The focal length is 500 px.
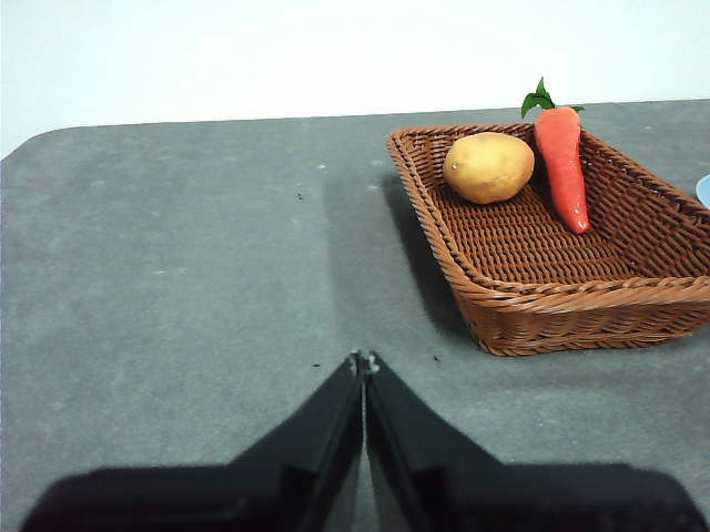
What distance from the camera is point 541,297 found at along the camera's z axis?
0.26 m

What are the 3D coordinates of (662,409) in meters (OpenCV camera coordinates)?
(0.165, 0.079, 0.279)

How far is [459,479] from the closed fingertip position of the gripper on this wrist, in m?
0.08

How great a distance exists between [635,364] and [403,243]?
0.20 metres

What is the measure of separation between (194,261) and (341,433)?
342 millimetres

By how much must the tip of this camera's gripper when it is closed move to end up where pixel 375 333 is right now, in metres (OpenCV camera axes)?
(0.008, 0.017, 0.201)

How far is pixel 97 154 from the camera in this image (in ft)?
2.00

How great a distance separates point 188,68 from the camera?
678 millimetres

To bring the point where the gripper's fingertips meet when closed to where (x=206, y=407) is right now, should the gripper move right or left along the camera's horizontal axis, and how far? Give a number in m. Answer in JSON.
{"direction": "left", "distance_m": 0.087}

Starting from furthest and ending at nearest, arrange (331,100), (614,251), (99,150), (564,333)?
(331,100), (99,150), (614,251), (564,333)

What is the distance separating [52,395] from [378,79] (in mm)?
590

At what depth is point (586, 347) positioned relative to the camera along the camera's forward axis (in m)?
0.32

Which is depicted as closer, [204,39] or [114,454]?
[114,454]

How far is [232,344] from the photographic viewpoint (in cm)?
32.3

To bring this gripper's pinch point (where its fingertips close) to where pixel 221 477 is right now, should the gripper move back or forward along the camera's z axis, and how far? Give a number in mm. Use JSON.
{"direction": "back", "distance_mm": 77}

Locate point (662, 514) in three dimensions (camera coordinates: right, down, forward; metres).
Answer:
(0.031, 0.026, 0.052)

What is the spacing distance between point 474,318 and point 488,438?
68 mm

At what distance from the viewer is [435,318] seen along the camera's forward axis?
0.35 meters

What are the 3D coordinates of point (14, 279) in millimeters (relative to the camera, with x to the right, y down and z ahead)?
(-263, 10, 381)

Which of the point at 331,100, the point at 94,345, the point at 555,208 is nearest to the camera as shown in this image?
the point at 94,345

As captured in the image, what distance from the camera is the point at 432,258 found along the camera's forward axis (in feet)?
1.35

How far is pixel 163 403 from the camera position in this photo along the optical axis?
0.28m

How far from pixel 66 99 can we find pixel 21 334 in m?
0.47

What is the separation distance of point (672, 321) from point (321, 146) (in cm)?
45.3

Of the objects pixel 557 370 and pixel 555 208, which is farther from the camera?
pixel 555 208

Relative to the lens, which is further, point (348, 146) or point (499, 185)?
point (348, 146)

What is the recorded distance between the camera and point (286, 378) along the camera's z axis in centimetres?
29.9
